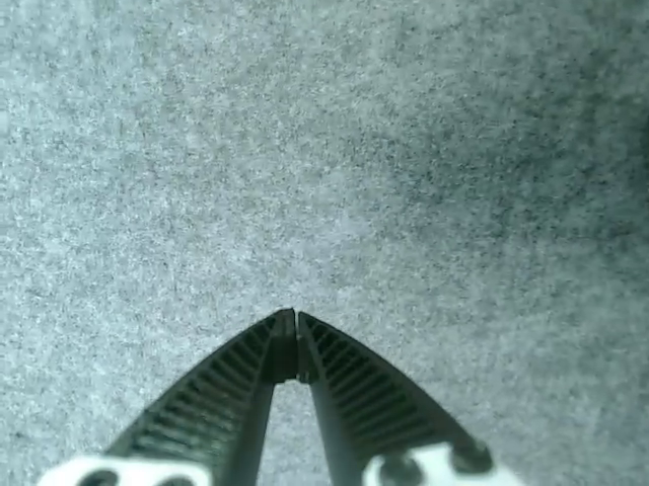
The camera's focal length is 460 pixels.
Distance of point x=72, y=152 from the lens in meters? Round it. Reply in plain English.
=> It's roughly 0.22 m from the lens.
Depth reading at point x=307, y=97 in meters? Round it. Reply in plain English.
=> The depth is 0.19 m.
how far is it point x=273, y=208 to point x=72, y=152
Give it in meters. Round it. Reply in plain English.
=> roughly 0.10 m
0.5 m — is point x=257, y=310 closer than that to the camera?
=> Yes.
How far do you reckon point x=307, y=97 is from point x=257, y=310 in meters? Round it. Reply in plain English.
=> About 0.10 m.
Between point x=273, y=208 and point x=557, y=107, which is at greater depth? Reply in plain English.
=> Point x=273, y=208 is further.
